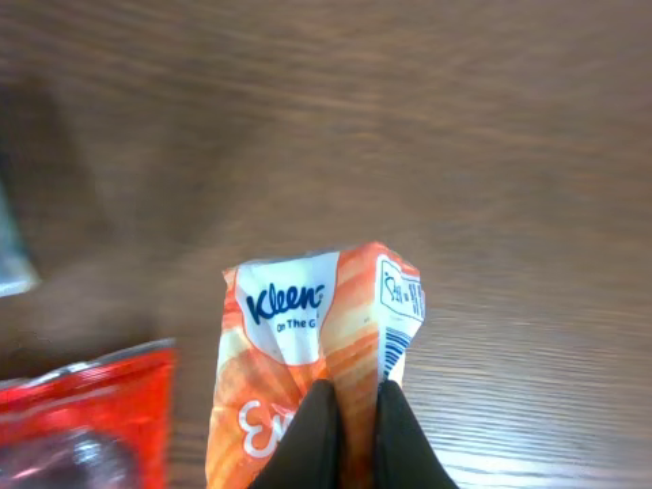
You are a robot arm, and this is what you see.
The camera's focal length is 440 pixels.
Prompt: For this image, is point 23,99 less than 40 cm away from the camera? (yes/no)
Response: yes

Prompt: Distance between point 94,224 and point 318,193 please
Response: around 94 mm

